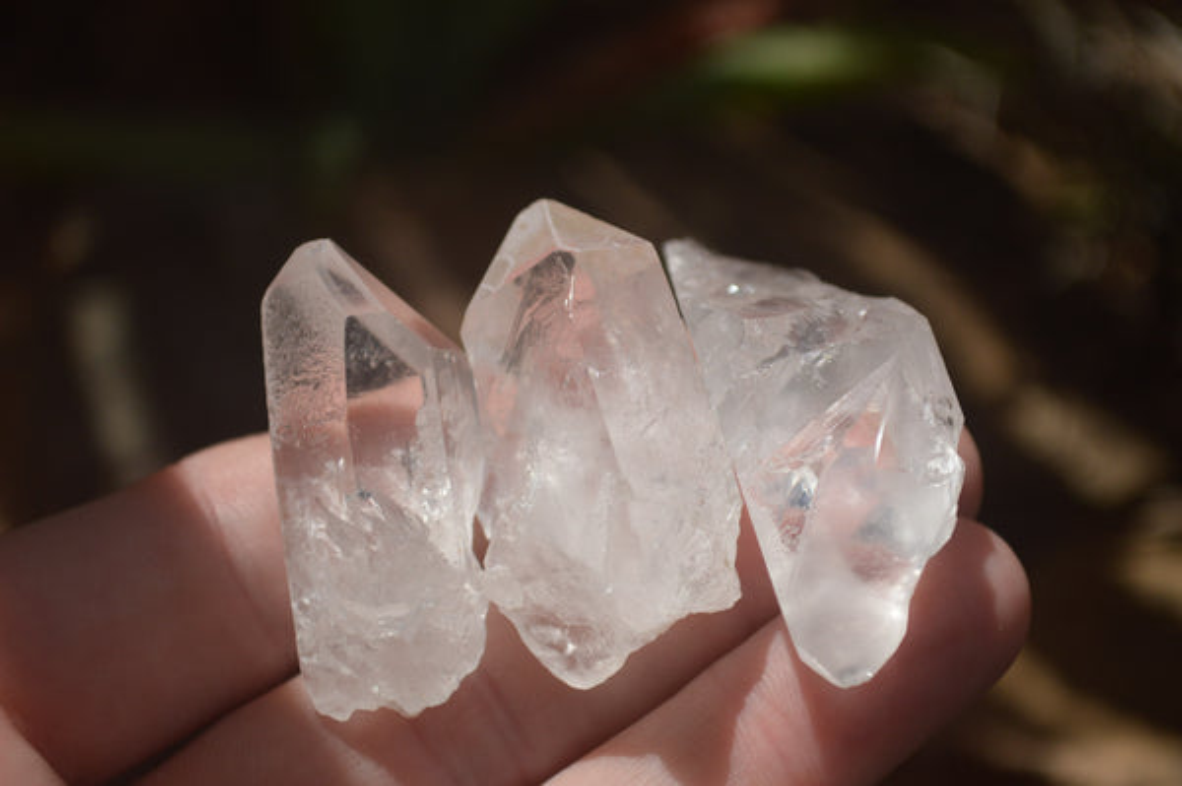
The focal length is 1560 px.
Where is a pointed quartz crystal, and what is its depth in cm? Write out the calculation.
Location: (593, 446)
Edges: (562, 205), (621, 662)
Apparent size = √((621 − 562)² + (662 − 205)²) = 461 px
True size ≈ 3.7 cm
Depth = focal length × true size / apparent size = 1560 × 3.7 / 461 = 12.5 cm
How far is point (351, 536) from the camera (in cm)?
12.4
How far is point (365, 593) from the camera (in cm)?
12.4
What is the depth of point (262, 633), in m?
0.134
